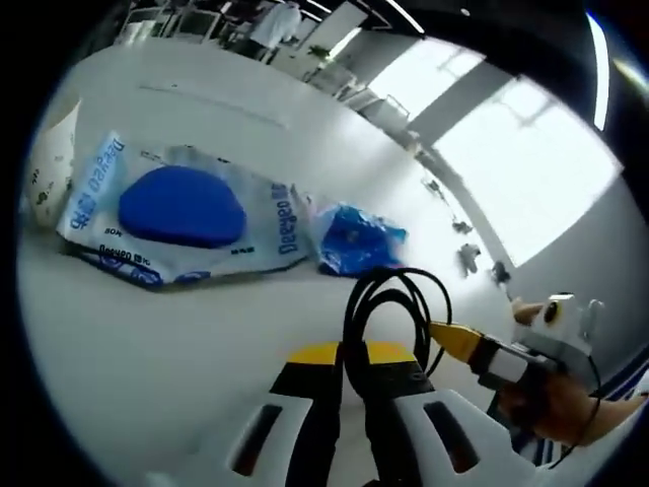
<question>I need to know which is nearer the camera, the spot at [515, 223] or the spot at [254, 365].</question>
<answer>the spot at [254, 365]</answer>
<question>I need to know: is the spot at [385, 235] nearer the camera than the spot at [292, 410] is? Yes or no?</question>
<answer>no</answer>
<question>What's the camera depth reading for the spot at [257, 108], in inches?</question>
<answer>12.1 in</answer>
